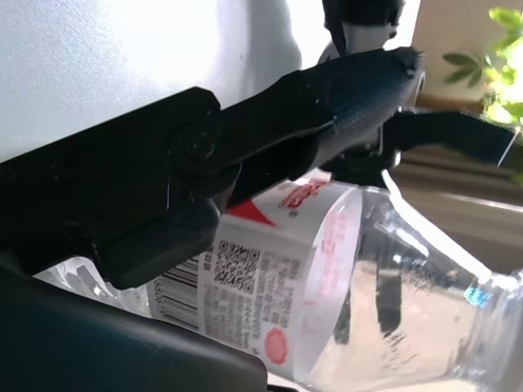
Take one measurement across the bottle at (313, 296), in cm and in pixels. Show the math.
Physical span: about 5.3 cm
Edges: (301, 385), (330, 183)
Span in pixels = sqrt((330 - 301)^2 + (385 - 183)^2) = 204 px
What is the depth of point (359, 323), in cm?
9.6
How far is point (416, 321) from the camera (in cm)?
9.4
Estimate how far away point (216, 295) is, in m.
0.11
